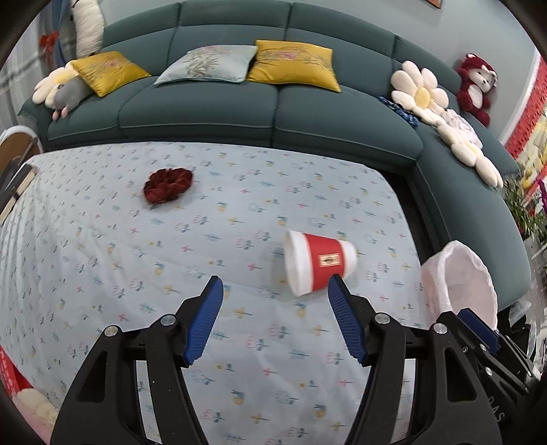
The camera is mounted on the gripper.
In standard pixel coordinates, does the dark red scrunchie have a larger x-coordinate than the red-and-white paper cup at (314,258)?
no
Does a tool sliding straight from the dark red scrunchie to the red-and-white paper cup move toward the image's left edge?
no
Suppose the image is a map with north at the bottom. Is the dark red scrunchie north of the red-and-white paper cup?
no
